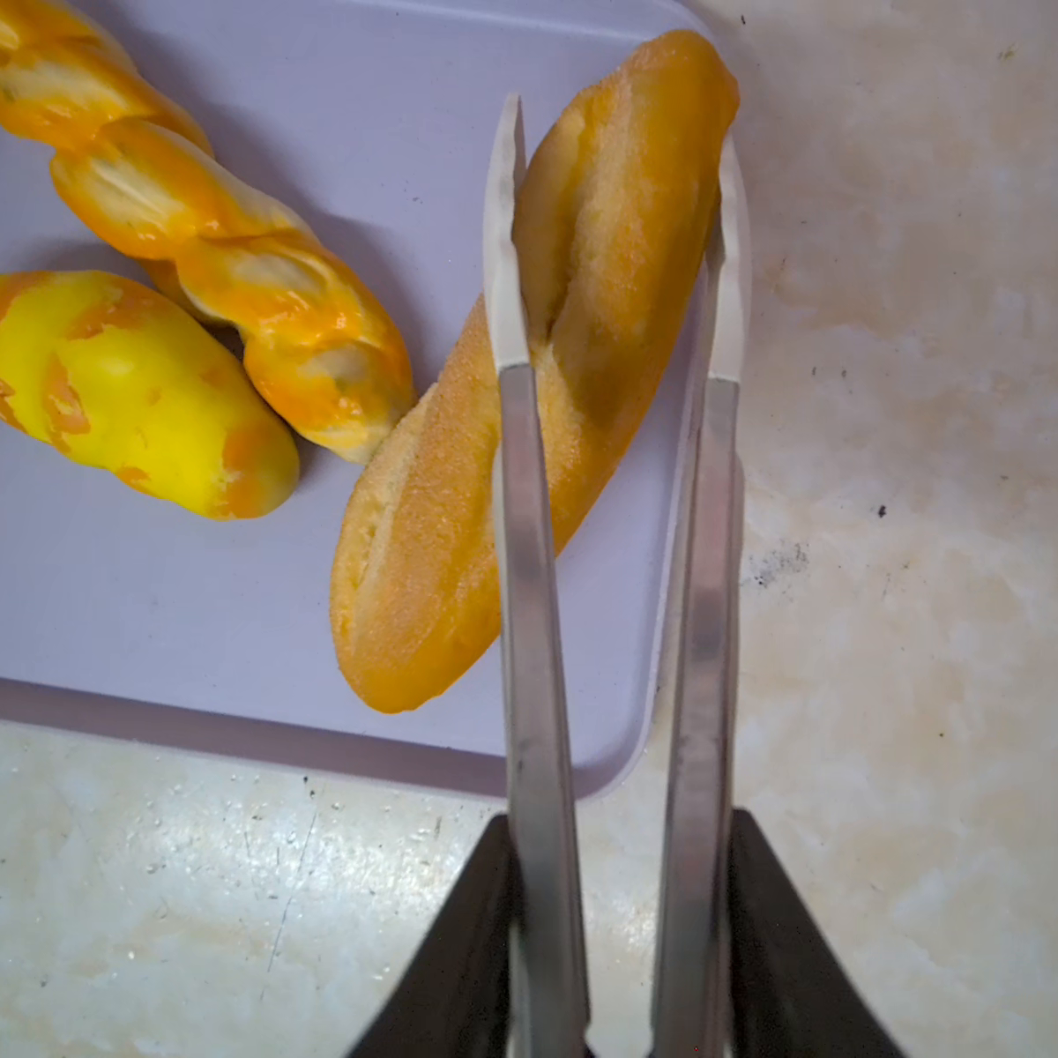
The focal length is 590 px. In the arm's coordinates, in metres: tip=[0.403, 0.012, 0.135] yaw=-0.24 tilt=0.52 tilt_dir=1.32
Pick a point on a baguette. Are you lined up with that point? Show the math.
Baguette: pixel (620, 185)
Where the gripper would land: (604, 856)
Error right in the picture ≈ 0.005 m
Error up in the picture ≈ 0.128 m
Picture right, in the arm's axes = (cos(yaw), sin(yaw)) = (cos(-0.24), sin(-0.24)) = (0.971, -0.238)
Picture up, in the arm's axes = (-sin(yaw), cos(yaw)) = (0.238, 0.971)
Move = error right × picture right + error up × picture up = 0.005 × (0.971, -0.238) + 0.128 × (0.238, 0.971) = (0.035, 0.123) m
Target = tip + move = (0.403, 0.012) + (0.035, 0.123) = (0.438, 0.135) m
Distance to move = √(0.035² + 0.123²) = 0.128 m
Lined up (within 0.02 m)? 0.128 ≥ 0.02, so no
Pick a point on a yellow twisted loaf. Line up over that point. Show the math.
Yellow twisted loaf: pixel (226, 248)
Where the gripper would land: (604, 856)
Error right in the picture ≈ -0.121 m
Error up in the picture ≈ 0.136 m
Picture right, in the arm's axes = (cos(yaw), sin(yaw)) = (cos(-0.24), sin(-0.24)) = (0.971, -0.238)
Picture up, in the arm's axes = (-sin(yaw), cos(yaw)) = (0.238, 0.971)
Move = error right × picture right + error up × picture up = -0.121 × (0.971, -0.238) + 0.136 × (0.238, 0.971) = (-0.085, 0.161) m
Target = tip + move = (0.403, 0.012) + (-0.085, 0.161) = (0.318, 0.173) m
Distance to move = √((-0.085)² + 0.161²) = 0.182 m
Already lined up (within 0.02 m)? 0.182 ≥ 0.02, so no
